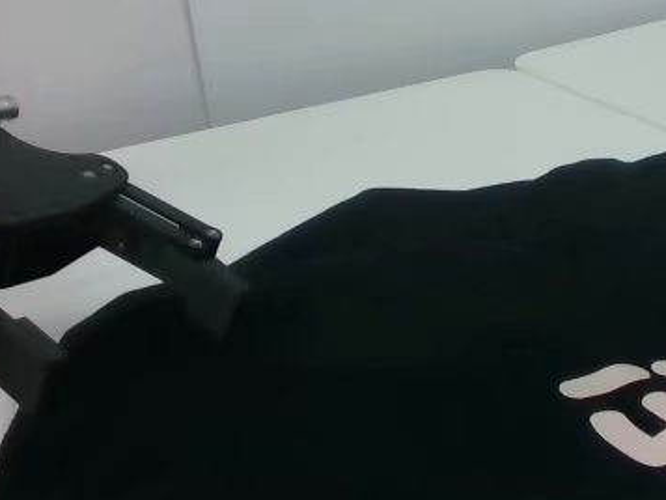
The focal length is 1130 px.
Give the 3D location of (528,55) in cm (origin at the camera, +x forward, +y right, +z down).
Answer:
(82.7, 14.5, -14.5)

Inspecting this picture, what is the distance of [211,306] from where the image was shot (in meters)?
0.407

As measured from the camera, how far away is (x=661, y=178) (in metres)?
0.572

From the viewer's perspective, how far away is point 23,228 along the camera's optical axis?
1.245 feet

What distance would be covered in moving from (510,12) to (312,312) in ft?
1.518

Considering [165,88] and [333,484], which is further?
[165,88]

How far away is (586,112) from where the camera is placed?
0.695m

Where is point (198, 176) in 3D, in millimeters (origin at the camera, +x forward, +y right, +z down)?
(674, -78, -43)

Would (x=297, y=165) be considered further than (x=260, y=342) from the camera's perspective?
Yes

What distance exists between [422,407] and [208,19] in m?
0.464

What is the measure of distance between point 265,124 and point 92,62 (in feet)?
0.435

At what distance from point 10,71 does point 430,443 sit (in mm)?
493

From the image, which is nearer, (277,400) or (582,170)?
(277,400)

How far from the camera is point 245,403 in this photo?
0.422m

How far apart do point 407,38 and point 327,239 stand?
344 millimetres

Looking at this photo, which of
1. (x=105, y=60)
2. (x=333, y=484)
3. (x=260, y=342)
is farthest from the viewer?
(x=105, y=60)

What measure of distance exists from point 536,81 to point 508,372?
39.1 centimetres

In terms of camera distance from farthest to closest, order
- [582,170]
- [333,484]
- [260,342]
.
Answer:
[582,170]
[260,342]
[333,484]

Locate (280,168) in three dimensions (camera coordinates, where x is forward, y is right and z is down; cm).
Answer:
(66.8, -3.1, -4.8)

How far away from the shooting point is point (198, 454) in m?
0.398

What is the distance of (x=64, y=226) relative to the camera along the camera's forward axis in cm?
39.2

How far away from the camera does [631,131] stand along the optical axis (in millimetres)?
654

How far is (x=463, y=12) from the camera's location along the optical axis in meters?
0.852
